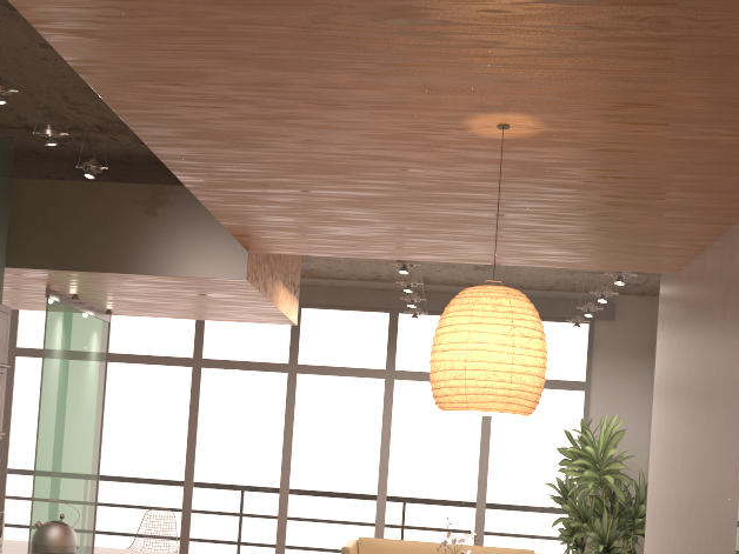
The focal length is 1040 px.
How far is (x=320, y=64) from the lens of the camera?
3371 millimetres

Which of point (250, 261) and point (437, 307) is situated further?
point (437, 307)

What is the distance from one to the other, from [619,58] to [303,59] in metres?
0.95

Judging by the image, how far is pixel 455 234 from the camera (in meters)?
5.64

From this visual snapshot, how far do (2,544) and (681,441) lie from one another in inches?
159

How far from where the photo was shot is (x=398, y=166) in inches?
175

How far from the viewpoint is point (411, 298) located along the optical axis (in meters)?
9.16

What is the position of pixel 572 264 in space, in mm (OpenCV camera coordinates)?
(1194, -70, 6214)

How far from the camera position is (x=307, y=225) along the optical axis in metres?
5.65

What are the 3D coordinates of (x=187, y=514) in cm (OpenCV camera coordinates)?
(-191, 247, 1063)

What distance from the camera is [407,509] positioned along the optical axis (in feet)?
34.4

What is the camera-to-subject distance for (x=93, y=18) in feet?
10.3

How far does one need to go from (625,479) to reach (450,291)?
295 centimetres

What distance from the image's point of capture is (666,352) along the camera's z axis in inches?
250

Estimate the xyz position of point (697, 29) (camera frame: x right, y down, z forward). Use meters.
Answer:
(0.89, -0.66, 2.95)

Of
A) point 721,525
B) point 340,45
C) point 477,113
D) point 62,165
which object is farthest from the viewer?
point 62,165

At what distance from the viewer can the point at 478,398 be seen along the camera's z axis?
11.5ft

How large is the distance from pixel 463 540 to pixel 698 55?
528 centimetres

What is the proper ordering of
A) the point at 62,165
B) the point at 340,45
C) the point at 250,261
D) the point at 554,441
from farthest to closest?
1. the point at 554,441
2. the point at 62,165
3. the point at 250,261
4. the point at 340,45

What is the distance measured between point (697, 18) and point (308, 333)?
822 centimetres

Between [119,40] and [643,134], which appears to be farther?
[643,134]

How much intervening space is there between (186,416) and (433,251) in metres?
5.48

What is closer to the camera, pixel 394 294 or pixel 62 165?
pixel 62 165
